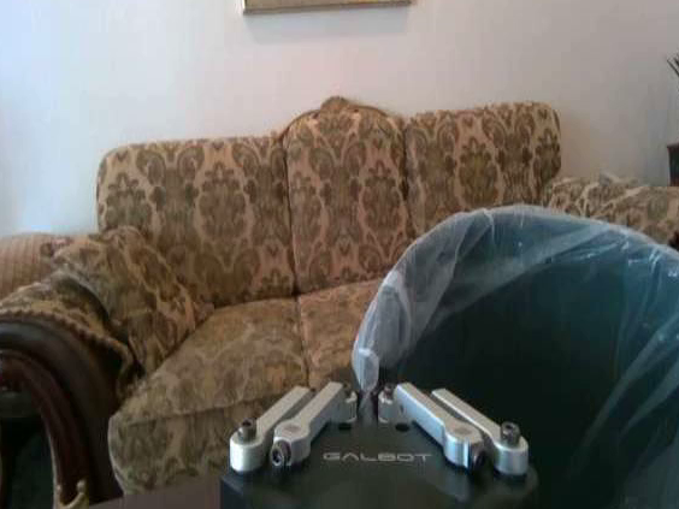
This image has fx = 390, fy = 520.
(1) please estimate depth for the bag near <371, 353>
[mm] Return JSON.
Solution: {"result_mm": 233}
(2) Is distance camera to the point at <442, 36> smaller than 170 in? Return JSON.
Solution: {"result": true}
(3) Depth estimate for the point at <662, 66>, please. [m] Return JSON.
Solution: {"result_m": 2.18}
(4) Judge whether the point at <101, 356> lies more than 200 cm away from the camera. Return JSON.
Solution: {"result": false}
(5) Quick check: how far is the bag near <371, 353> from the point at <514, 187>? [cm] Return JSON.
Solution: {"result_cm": 171}
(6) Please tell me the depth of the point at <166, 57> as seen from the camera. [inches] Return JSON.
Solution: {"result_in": 69}
